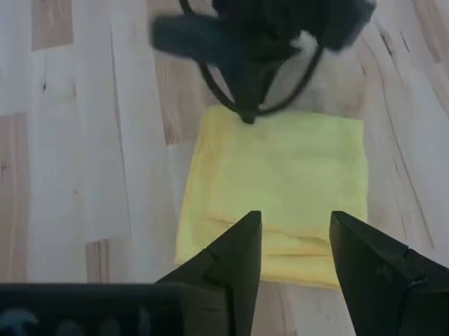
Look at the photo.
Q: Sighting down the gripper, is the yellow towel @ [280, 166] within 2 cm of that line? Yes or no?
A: No
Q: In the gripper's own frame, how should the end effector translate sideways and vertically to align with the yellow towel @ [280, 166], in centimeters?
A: 0.1 cm to the right, then 4.5 cm down
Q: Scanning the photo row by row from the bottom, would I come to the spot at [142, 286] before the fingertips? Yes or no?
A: Yes
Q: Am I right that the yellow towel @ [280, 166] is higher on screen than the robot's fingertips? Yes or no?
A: Yes
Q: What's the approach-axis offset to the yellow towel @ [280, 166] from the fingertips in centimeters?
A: 18.4 cm
